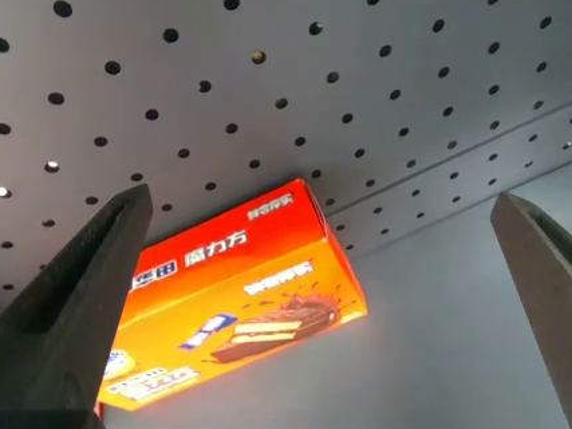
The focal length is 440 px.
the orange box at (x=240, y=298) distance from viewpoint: 21.3 cm
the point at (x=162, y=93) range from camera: 16.1 cm
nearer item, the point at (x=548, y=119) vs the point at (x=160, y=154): The point at (x=160, y=154)
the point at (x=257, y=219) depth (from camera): 21.2 cm
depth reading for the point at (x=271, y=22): 15.3 cm
